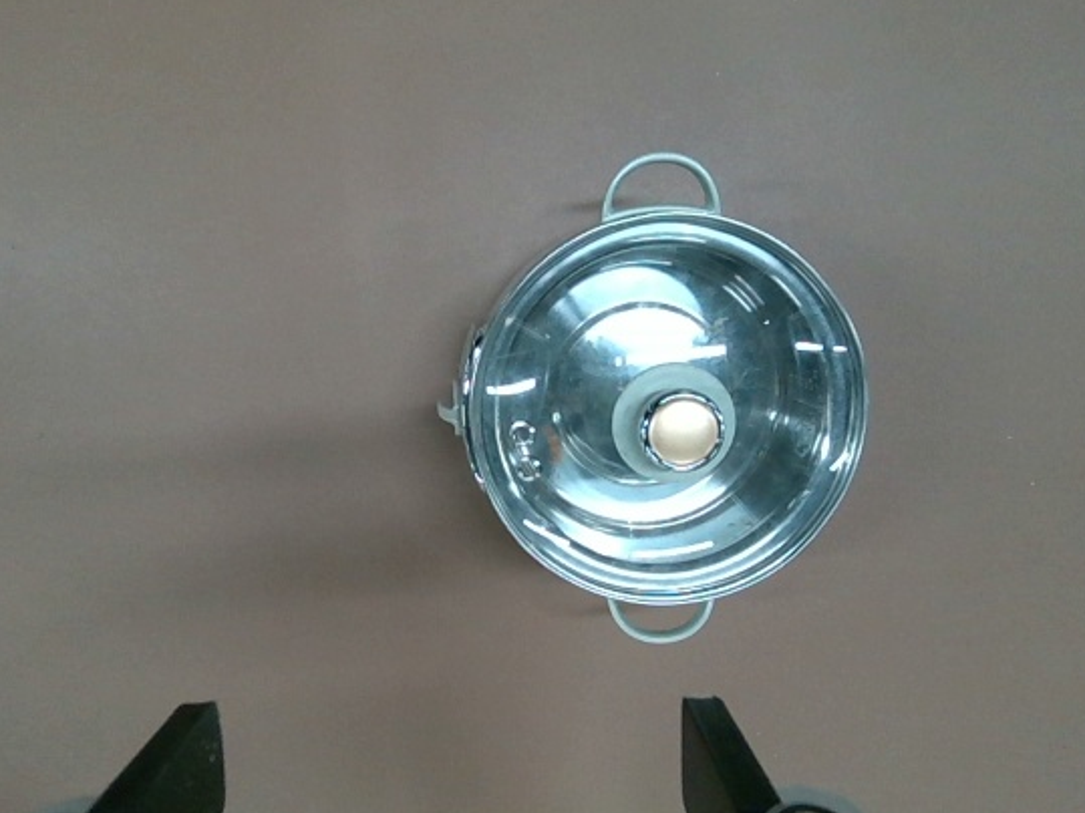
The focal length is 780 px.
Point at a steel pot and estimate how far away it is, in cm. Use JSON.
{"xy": [657, 405], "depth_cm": 42.7}
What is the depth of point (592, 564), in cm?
50.3
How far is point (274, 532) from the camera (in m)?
0.629
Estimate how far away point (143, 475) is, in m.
0.624
